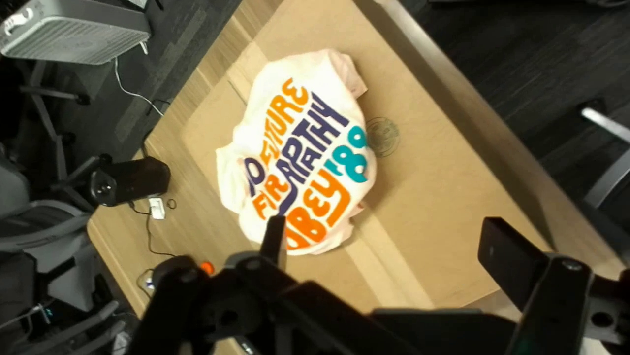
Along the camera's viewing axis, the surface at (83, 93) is 2.369 metres out.
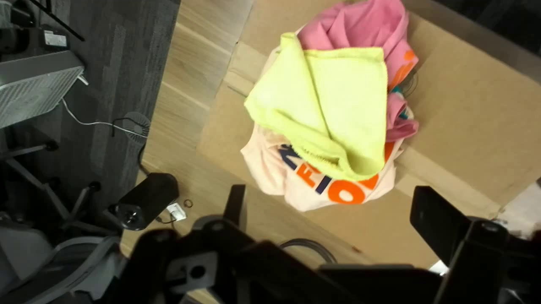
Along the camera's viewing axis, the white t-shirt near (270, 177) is 0.529 metres out.
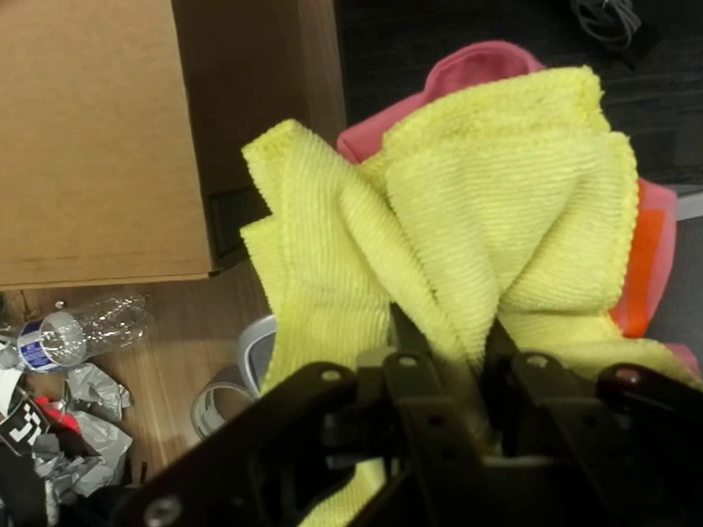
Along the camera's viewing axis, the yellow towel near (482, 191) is 0.140 metres out.
